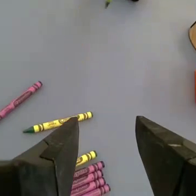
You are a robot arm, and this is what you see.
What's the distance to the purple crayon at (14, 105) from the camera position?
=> 21.5 centimetres
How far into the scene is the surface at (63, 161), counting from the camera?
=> 6.9 centimetres
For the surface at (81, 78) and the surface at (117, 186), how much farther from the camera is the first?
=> 5.7 centimetres
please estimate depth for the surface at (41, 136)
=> 21.3 centimetres
